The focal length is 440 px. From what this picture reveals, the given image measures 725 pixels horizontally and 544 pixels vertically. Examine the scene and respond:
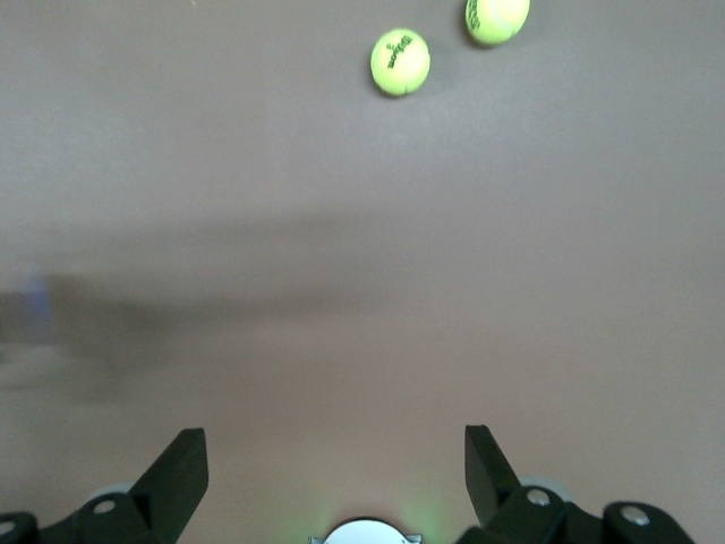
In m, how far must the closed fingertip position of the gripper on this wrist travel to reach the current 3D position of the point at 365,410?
0.520

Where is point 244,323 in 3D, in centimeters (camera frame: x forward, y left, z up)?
(62.8, 17.4, -7.1)

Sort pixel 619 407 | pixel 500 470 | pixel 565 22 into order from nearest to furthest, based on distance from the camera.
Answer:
pixel 500 470 < pixel 565 22 < pixel 619 407

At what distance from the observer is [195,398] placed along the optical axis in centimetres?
66.2

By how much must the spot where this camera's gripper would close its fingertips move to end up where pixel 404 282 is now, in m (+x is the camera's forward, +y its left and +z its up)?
(0.444, -0.066, 0.047)

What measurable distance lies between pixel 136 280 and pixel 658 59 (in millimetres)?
735

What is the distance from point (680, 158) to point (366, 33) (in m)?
0.428

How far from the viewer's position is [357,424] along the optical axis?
66.8cm

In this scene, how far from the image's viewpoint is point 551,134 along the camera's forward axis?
55.2cm

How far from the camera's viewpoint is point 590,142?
55.4 cm

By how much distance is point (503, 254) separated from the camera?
1.950 ft

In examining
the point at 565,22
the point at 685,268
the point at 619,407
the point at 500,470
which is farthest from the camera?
the point at 619,407

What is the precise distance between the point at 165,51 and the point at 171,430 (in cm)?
53.8

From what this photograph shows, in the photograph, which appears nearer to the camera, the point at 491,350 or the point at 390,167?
the point at 390,167

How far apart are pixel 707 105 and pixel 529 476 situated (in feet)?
1.868

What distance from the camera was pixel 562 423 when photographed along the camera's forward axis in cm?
66.2

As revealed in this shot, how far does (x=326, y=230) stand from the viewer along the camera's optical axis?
59.1 cm

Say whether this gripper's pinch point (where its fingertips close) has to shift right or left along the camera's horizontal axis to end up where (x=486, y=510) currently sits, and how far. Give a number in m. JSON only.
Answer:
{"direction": "right", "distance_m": 0.045}

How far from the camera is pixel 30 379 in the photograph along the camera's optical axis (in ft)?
2.154

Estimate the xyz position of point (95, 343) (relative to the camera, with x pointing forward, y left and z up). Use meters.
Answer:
(0.641, 0.398, -0.104)

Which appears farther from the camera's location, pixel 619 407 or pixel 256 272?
pixel 619 407

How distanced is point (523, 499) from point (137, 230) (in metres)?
0.613

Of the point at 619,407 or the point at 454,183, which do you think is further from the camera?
the point at 619,407

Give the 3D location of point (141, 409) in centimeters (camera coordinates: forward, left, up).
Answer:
(66.9, 34.5, -20.9)

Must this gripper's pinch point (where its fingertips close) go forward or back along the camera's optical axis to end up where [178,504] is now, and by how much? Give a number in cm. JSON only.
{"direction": "back", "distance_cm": 3.8}

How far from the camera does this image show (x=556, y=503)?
10.2 centimetres

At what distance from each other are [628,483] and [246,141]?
30.30 inches
